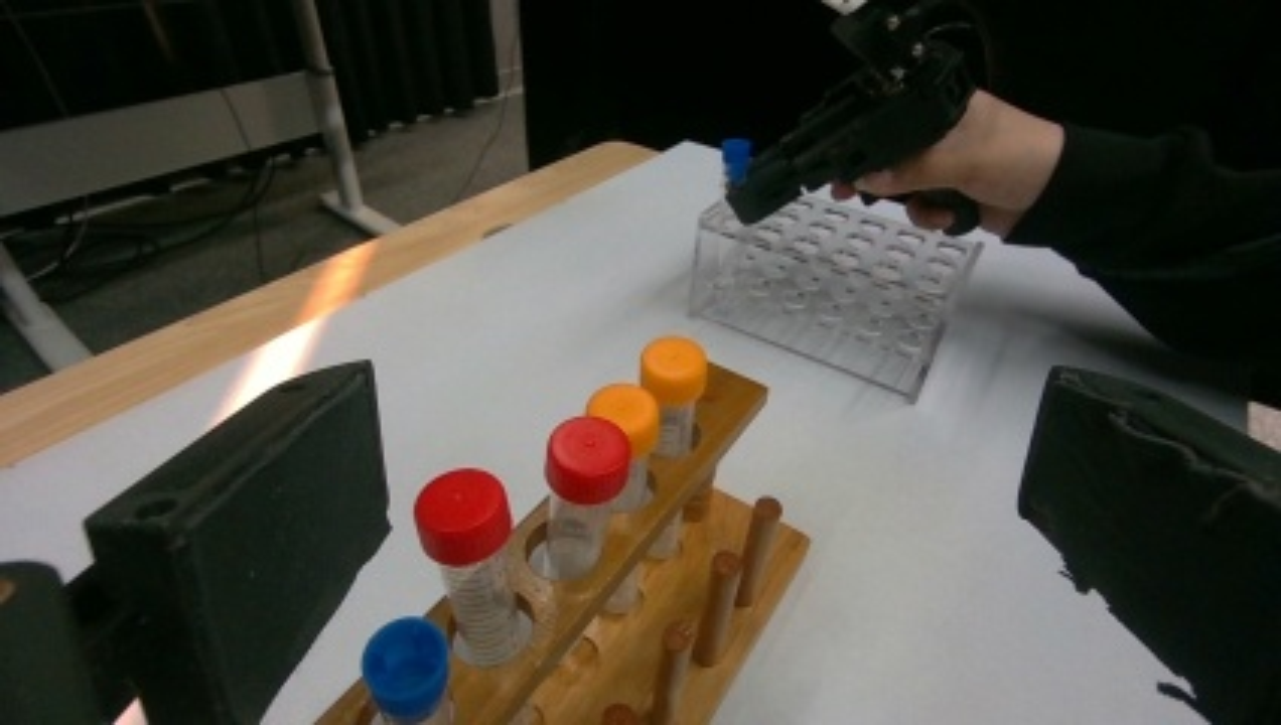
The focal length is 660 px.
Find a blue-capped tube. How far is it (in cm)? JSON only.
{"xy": [406, 666], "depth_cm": 14.4}
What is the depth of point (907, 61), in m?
0.334
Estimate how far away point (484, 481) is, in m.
0.152
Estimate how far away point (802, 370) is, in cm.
40.3
